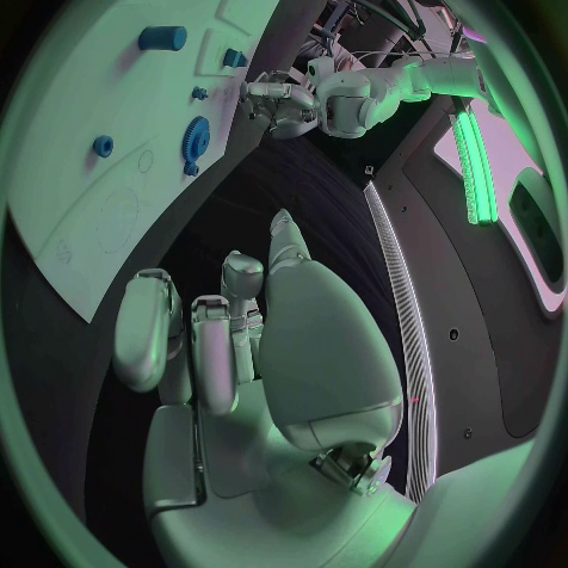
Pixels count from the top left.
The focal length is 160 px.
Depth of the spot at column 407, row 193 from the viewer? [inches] Approximately 74.3in
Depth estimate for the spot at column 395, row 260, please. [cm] Approximately 189.6cm
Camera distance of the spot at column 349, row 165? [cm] Approximately 248.9cm
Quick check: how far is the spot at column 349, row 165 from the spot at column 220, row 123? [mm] Approximately 2999mm
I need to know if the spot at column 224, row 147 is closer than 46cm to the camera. Yes
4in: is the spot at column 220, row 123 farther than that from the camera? Yes
